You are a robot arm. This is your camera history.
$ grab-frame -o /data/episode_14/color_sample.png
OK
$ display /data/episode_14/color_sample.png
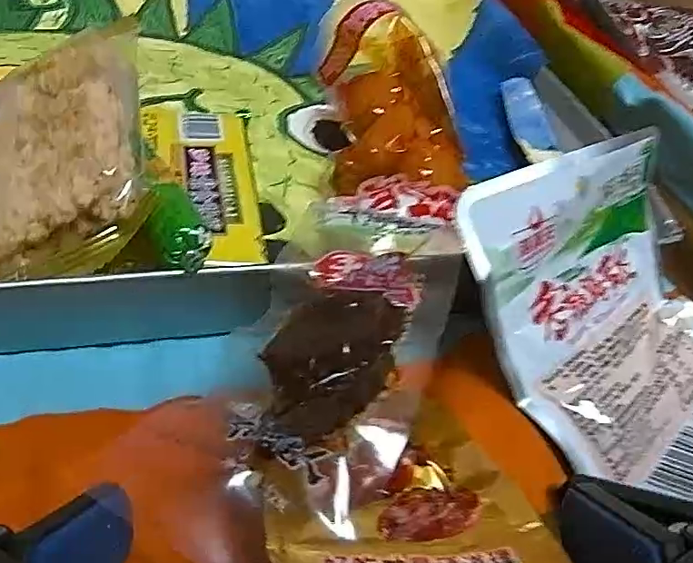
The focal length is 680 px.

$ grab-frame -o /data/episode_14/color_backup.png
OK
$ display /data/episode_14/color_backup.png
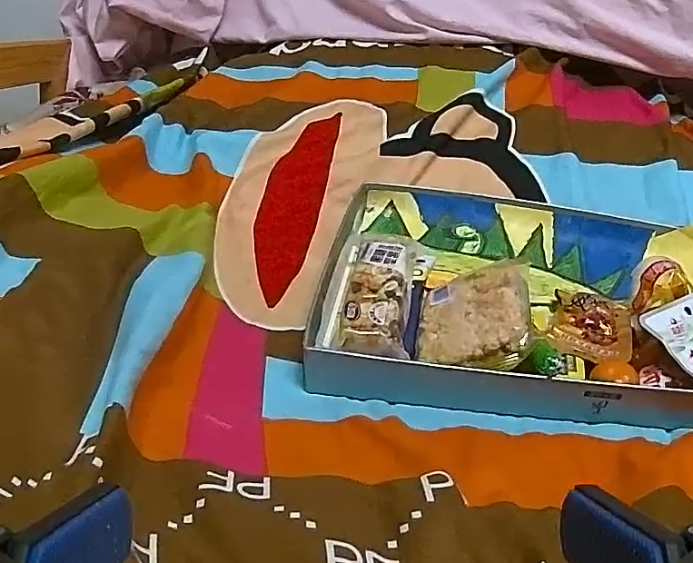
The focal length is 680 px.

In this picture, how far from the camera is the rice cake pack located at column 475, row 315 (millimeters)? 431 mm
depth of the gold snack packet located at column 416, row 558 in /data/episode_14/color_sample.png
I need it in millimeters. 128 mm
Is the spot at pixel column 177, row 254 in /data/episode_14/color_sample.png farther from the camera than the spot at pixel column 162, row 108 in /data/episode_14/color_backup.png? no
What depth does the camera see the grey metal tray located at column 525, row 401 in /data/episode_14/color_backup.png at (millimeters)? 389 mm
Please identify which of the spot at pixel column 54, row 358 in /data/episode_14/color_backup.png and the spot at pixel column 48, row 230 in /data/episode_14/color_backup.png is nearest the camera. the spot at pixel column 54, row 358 in /data/episode_14/color_backup.png
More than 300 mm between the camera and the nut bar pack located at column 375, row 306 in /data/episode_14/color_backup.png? yes
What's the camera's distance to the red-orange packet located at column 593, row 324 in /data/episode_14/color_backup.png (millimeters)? 462 mm
